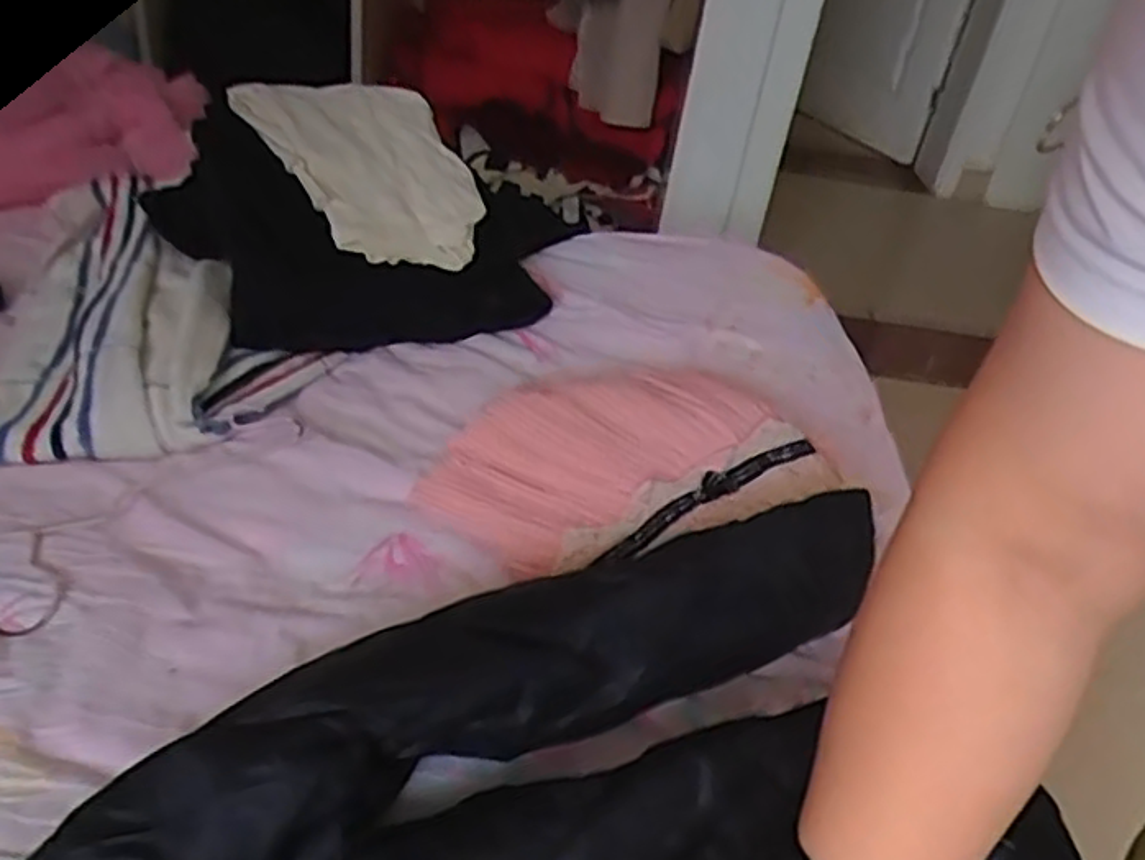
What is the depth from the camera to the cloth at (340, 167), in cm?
90.9
